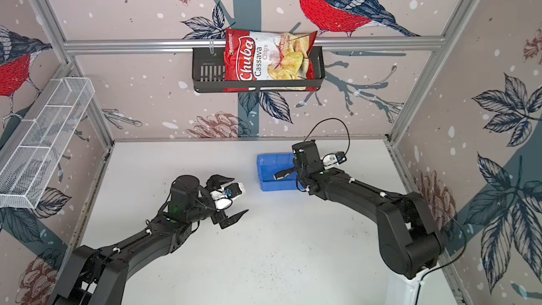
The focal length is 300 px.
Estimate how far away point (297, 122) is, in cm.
122.2
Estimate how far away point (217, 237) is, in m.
0.96
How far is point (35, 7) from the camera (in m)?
0.84
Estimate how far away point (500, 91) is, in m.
0.75
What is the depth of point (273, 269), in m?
0.89
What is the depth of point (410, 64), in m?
1.03
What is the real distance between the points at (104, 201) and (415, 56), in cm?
118.1
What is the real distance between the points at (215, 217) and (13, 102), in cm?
59.8
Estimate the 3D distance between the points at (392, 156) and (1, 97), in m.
1.31
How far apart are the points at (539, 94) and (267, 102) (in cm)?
74.6
